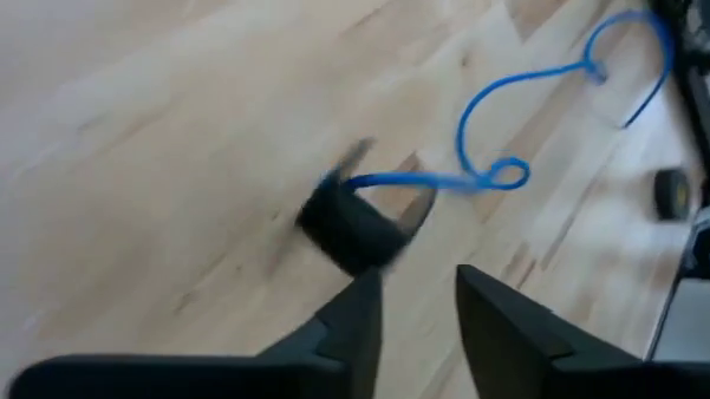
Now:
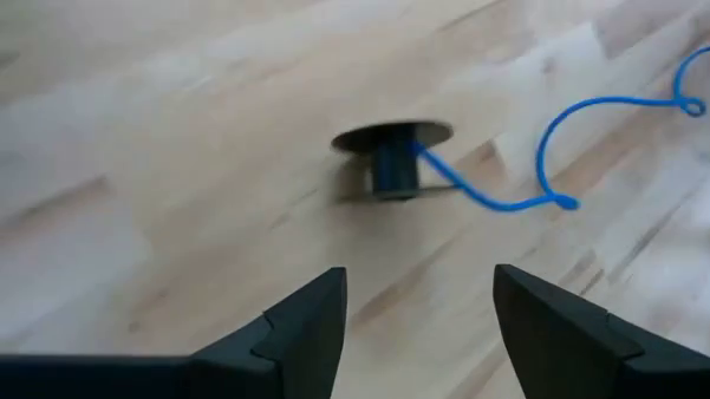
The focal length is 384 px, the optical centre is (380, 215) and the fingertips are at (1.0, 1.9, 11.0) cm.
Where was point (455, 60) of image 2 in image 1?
[368, 65]
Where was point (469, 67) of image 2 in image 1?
[383, 72]
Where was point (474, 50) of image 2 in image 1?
[386, 52]
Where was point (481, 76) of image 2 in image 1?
[396, 80]
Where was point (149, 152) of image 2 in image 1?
out of view
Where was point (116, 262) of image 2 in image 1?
out of view
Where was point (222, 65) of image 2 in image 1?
[72, 130]
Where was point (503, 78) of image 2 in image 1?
[421, 79]
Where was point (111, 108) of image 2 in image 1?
out of view
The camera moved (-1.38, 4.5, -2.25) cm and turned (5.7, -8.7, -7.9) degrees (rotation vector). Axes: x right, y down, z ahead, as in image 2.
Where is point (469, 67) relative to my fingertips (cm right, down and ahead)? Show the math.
Match in image 1: (383, 72)
Lens distortion: small
Corrected for the turn = (383, 72) rotated by (-5.7, 8.7, 7.9) degrees = (458, 118)
Shift in y = 118 − 67 = 51 px
Pixels from centre = 118 − 215 = -97 px
Depth = (focal length × move down − pixels from centre × move ahead) ÷ shift = (384 × 4.5 − (-97) × (-2.25)) ÷ 51 = (1728 − 218.25) ÷ 51 = 1509.75 ÷ 51 = 29.6 cm
Right of the camera = (x − centre x) × depth ÷ focal length = (469 − 380) × 29.6 ÷ 384 = 6.9 cm
Down from the camera = (y − centre y) × depth ÷ focal length = (67 − 215) × 29.6 ÷ 384 = -11.4 cm
From the fingertips = (right, down, depth) − fingertips = (6.9, -11.4, 29.6) − (1.0, 1.9, 11.0) = (5.9, -13.3, 18.6) cm
Would the fingertips close on that exact spot? no
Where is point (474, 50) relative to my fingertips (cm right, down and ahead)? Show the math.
Match in image 1: (386, 52)
Lens distortion: small
Corrected for the turn = (386, 52) rotated by (-5.7, 8.7, 7.9) degrees = (463, 99)
Shift in y = 99 − 50 = 49 px
Pixels from centre = 99 − 215 = -116 px
Depth = (focal length × move down − pixels from centre × move ahead) ÷ shift = (384 × 4.5 − (-116) × (-2.25)) ÷ 49 = (1728 − 261) ÷ 49 = 1467 ÷ 49 = 29.9 cm
Right of the camera = (x − centre x) × depth ÷ focal length = (474 − 380) × 29.9 ÷ 384 = 7.3 cm
Down from the camera = (y − centre y) × depth ÷ focal length = (50 − 215) × 29.9 ÷ 384 = -12.8 cm
From the fingertips = (right, down, depth) − fingertips = (7.3, -12.8, 29.9) − (1.0, 1.9, 11.0) = (6.3, -14.7, 18.9) cm
Would the fingertips close on that exact spot? no
